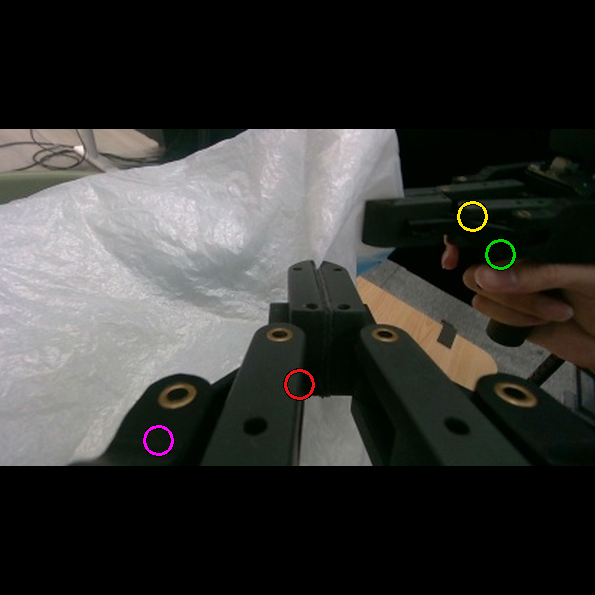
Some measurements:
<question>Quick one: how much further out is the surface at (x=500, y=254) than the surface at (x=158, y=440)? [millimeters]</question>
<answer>112</answer>
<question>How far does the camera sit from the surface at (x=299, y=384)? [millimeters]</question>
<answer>61</answer>
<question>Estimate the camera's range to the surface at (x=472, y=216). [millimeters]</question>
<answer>147</answer>
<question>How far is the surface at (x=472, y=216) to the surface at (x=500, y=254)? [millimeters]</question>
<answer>31</answer>
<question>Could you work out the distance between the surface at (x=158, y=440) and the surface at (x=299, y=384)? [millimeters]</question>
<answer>26</answer>
